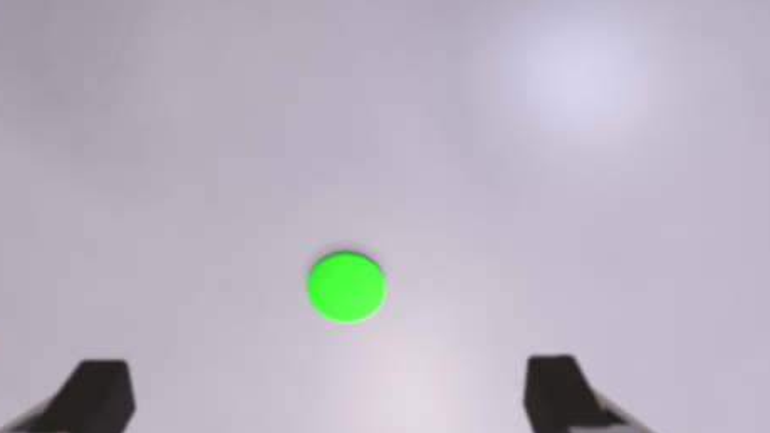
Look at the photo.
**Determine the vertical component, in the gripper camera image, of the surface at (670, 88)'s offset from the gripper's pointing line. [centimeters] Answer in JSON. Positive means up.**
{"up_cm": 5.9}

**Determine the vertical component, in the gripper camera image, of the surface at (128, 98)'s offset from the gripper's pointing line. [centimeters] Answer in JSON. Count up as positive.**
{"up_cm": 5.7}

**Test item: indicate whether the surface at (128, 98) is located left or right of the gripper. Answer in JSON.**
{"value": "left"}

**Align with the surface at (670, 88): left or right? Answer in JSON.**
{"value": "right"}

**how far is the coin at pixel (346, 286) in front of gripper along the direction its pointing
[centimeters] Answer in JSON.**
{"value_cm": 4.7}

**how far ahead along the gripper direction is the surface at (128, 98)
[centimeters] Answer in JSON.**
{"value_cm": 4.8}

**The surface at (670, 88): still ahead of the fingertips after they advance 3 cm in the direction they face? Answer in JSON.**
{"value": true}

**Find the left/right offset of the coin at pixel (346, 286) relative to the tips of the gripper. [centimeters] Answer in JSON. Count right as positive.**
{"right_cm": 0.2}

